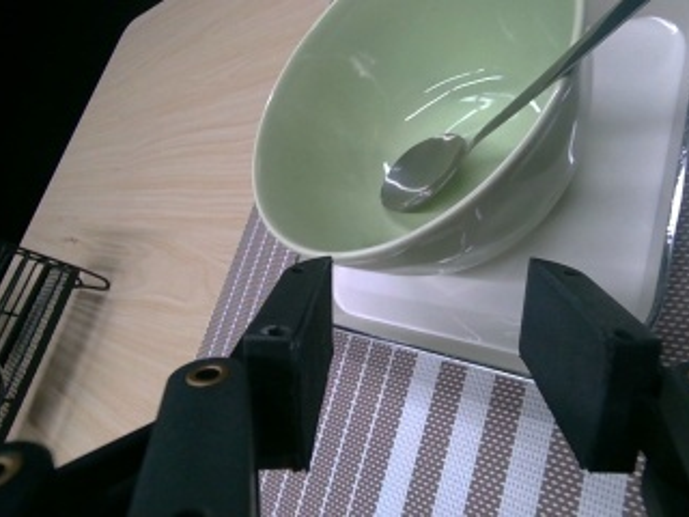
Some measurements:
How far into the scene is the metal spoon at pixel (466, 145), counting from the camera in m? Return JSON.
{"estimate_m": 0.184}
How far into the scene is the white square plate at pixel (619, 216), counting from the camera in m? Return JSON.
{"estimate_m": 0.149}
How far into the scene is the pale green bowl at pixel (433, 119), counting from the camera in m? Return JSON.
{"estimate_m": 0.202}
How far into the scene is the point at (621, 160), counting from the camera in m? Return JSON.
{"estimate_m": 0.154}
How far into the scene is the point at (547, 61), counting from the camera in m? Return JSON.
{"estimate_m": 0.157}
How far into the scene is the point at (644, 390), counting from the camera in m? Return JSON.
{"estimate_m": 0.065}
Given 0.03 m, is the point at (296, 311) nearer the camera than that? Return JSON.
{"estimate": false}
